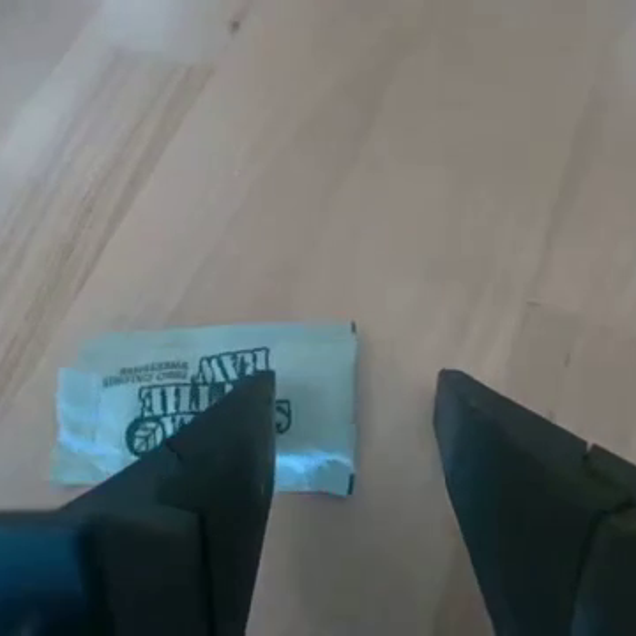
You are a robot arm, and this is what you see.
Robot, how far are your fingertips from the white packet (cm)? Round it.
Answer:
approximately 4cm
